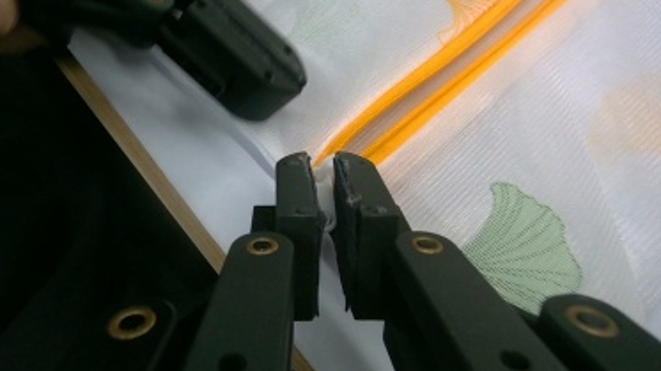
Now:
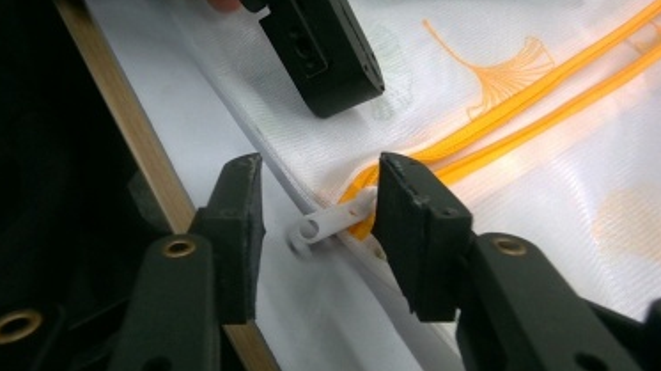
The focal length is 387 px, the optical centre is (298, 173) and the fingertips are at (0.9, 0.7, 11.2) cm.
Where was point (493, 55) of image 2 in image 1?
out of view
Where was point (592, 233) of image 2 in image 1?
[587, 139]
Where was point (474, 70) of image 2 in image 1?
out of view
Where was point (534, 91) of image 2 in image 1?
out of view
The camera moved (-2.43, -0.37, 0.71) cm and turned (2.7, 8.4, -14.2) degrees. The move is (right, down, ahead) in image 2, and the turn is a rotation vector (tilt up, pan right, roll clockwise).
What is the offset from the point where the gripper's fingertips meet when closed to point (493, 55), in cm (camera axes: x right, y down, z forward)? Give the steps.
Match in image 1: out of view, so can't triangulate
Depth ≈ 16.2 cm
Right of the camera = (x - centre x) · depth / focal length = (493 - 298) · 16.2 / 387 = 8.2 cm
Down from the camera = (y - centre y) · depth / focal length = (55 - 173) · 16.2 / 387 = -4.9 cm
Offset = (right, down, depth) - fingertips = (8.2, -4.9, 16.2) - (0.9, 0.7, 11.2) = (7.3, -5.6, 5.0) cm
Between the fingers? no
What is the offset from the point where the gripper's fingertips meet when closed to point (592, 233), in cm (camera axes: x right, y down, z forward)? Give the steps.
Match in image 1: (587, 139)
Lens distortion: small
Without the rotation = (587, 139) rotated by (-2.7, -8.4, 14.2) degrees = (505, 218)
Shift in x = 505 - 592 = -87 px
Pixels from centre = 505 - 298 = 207 px
Depth = (focal length · move right - pixels from centre · move ahead) / shift = (387 · (-2.43) - 207 · 0.71) / (-87) = (-940.41 - 146.97) / (-87) = -1087.38 / (-87) = 12.5 cm
Right of the camera = (x - centre x) · depth / focal length = (592 - 298) · 12.5 / 387 = 9.5 cm
Down from the camera = (y - centre y) · depth / focal length = (233 - 173) · 12.5 / 387 = 1.9 cm
Offset = (right, down, depth) - fingertips = (9.5, 1.9, 12.5) - (0.9, 0.7, 11.2) = (8.6, 1.2, 1.3) cm
Between the fingers? no
